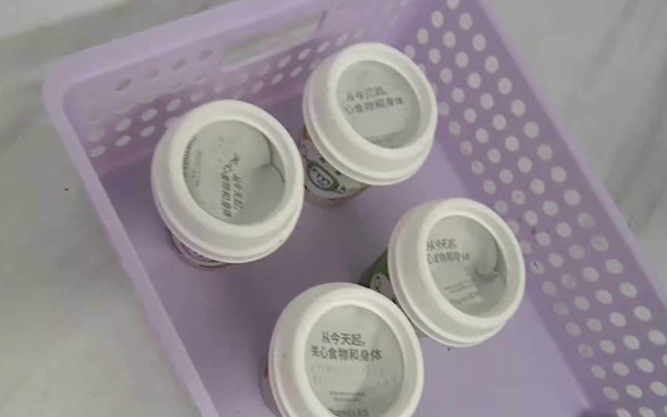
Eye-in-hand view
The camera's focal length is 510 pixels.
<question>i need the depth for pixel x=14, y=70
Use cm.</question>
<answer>The camera sees pixel x=14, y=70 at a depth of 27.7 cm.</answer>
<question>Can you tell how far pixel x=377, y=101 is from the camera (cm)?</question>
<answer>The estimated depth of pixel x=377, y=101 from the camera is 28.3 cm.</answer>
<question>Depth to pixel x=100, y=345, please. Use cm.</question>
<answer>Pixel x=100, y=345 has a depth from the camera of 24.9 cm.</answer>
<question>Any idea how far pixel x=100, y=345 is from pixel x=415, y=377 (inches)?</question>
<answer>The segment joining pixel x=100, y=345 and pixel x=415, y=377 has a length of 6.2 in.</answer>
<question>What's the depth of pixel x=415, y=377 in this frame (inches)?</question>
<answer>Looking through the camera, pixel x=415, y=377 is about 9.0 in away.</answer>
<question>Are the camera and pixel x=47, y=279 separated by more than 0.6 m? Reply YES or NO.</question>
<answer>NO.</answer>
